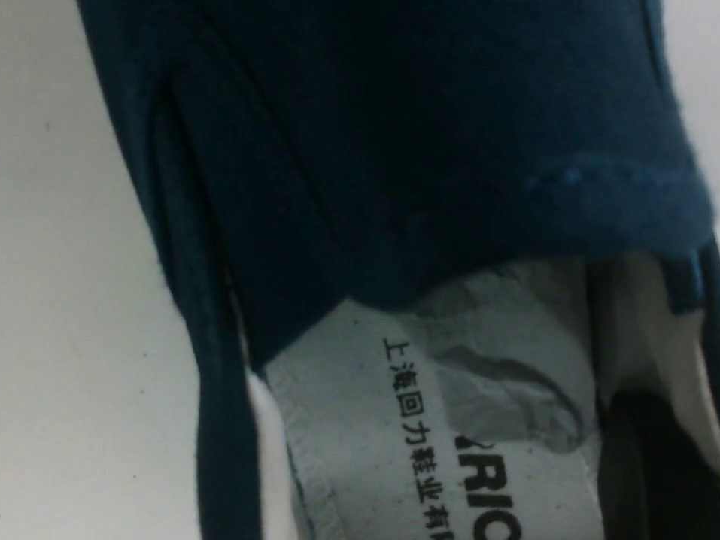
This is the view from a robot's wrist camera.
Prompt: what depth is the surface at [510, 451] at
Use a full sentence.
Response: In this image, the depth of the surface at [510, 451] is roughly 124 millimeters.

Prompt: whats closer to the camera the surface at [634, 359] or the surface at [71, 89]
Use a full sentence.
Response: Looking at the surface at [634, 359] and the surface at [71, 89], what sits nearer the lens is the surface at [634, 359].

Prompt: I'd like the distance from the camera to the surface at [24, 265]. Use a full sentence.
Response: The distance from the camera to the surface at [24, 265] is 158 millimeters.

